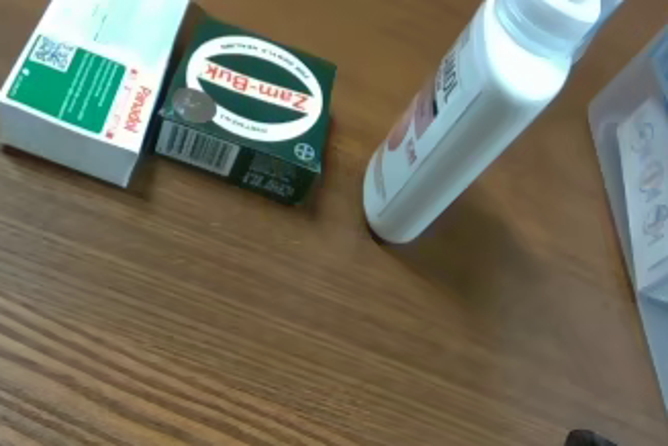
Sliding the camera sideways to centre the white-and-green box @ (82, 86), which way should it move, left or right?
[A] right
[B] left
[B] left
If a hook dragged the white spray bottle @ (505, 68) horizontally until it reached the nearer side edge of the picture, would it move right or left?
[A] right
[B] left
[A] right
